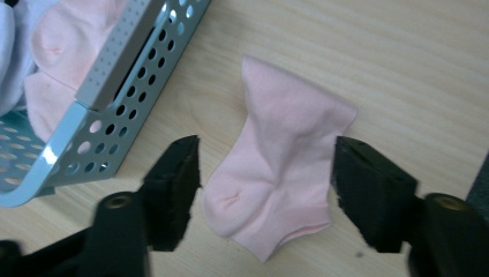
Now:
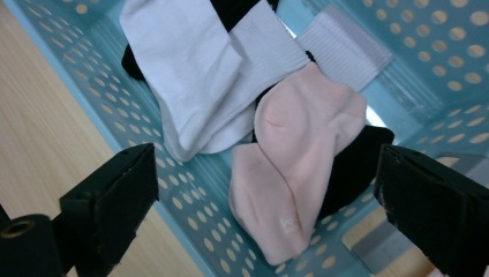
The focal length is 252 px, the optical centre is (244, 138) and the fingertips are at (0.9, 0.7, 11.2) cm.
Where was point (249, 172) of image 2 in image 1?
[40, 95]
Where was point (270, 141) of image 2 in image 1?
[52, 64]
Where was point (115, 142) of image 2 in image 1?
out of view
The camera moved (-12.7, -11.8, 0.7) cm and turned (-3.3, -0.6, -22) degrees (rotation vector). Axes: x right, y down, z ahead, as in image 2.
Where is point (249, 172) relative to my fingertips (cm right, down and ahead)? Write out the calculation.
Match in image 1: (40, 95)
Lens distortion: small
Without the rotation = (40, 95) rotated by (3.3, 0.6, 22) degrees = (74, 7)
Parallax in x = 74 - 249 = -175 px
Pixels from centre = 74 - 244 = -170 px
Depth = (focal length * move right - pixels from centre * move ahead) / parallax = (252 * (-12.7) - (-170) * 0.7) / (-175) = (-3200.4 - (-119)) / (-175) = -3081.4 / (-175) = 17.6 cm
Right of the camera = (x - centre x) * depth / focal length = (249 - 244) * 17.6 / 252 = 0.3 cm
Down from the camera = (y - centre y) * depth / focal length = (172 - 138) * 17.6 / 252 = 2.4 cm
Offset = (right, down, depth) - fingertips = (0.3, 2.4, 17.6) - (0.9, 0.7, 11.2) = (-0.6, 1.7, 6.4) cm
Between the fingers? no
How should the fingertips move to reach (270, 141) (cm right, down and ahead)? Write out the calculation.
Match in image 1: (52, 64)
Lens distortion: small
Without the rotation = (52, 64) rotated by (3.3, 0.6, 22) degrees = (96, -19)
Parallax in x = 96 - 270 = -174 px
Pixels from centre = 96 - 244 = -148 px
Depth = (focal length * move right - pixels from centre * move ahead) / parallax = (252 * (-12.7) - (-148) * 0.7) / (-174) = (-3200.4 - (-103.6)) / (-174) = -3096.8 / (-174) = 17.8 cm
Right of the camera = (x - centre x) * depth / focal length = (270 - 244) * 17.8 / 252 = 1.8 cm
Down from the camera = (y - centre y) * depth / focal length = (141 - 138) * 17.8 / 252 = 0.2 cm
Offset = (right, down, depth) - fingertips = (1.8, 0.2, 17.8) - (0.9, 0.7, 11.2) = (0.9, -0.5, 6.6) cm
Between the fingers? no
